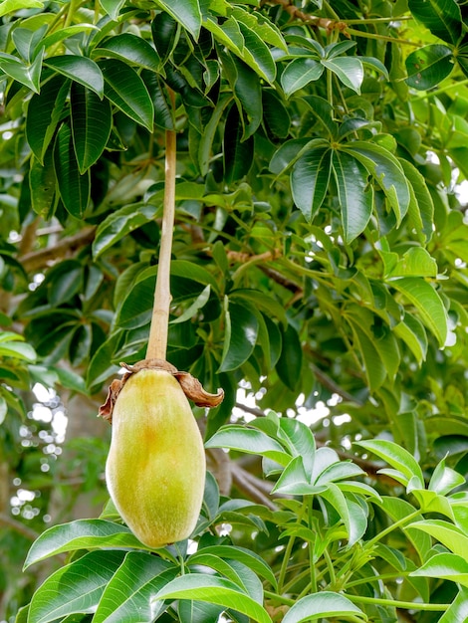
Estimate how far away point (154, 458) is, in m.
1.30
